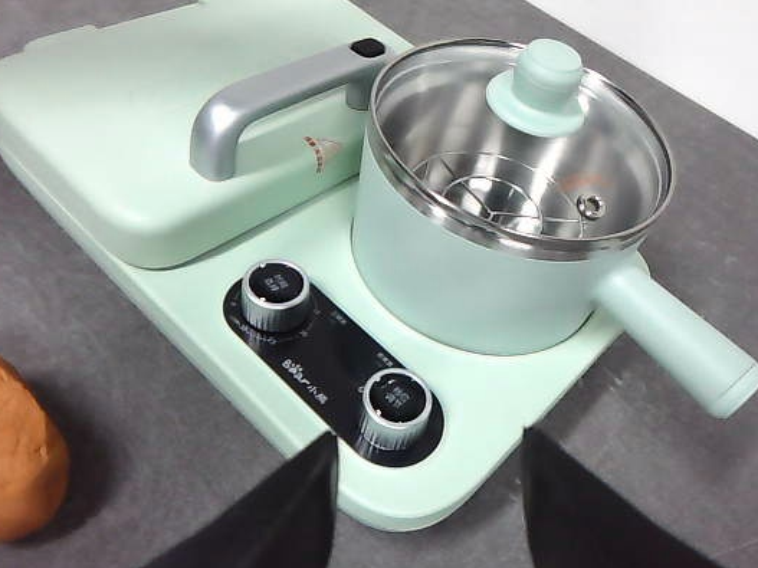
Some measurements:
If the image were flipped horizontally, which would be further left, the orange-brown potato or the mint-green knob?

The mint-green knob.

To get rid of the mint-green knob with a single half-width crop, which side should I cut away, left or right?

Right.

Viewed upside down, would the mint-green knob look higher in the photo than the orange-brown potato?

No.

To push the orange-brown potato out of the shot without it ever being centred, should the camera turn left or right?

Right.

